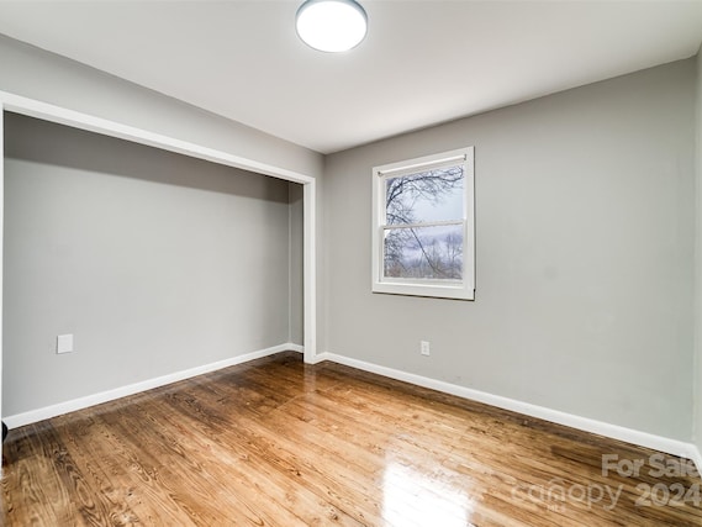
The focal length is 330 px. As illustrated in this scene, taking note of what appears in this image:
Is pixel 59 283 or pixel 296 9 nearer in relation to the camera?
pixel 296 9

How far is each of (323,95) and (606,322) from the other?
260cm

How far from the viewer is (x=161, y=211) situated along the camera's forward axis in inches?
122

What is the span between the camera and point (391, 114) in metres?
2.89

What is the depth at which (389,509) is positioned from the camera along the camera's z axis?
1639mm

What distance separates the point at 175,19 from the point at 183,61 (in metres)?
0.40

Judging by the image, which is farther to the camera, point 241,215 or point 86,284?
point 241,215

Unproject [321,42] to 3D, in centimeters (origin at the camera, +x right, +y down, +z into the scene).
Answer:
(-16, -115, 172)

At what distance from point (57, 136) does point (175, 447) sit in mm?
2469

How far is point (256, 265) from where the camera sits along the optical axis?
401 centimetres

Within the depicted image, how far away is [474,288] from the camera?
116 inches

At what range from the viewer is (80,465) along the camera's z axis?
1869 millimetres

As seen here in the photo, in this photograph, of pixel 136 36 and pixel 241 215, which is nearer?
pixel 136 36

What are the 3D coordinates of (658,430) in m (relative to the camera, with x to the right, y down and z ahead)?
(1.95, 1.06, 2.22)

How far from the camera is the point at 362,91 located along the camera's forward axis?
97.9 inches

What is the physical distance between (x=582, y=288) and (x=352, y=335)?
221cm

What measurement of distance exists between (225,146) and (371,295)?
2.07 metres

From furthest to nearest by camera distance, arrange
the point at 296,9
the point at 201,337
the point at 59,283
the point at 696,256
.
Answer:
the point at 201,337 > the point at 59,283 > the point at 696,256 > the point at 296,9

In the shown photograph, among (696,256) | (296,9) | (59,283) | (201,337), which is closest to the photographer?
(296,9)

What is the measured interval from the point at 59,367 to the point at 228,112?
8.03 feet

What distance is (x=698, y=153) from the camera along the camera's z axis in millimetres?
2067

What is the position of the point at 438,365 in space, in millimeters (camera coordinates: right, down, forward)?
(809, 954, 3146)

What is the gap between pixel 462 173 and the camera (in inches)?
122
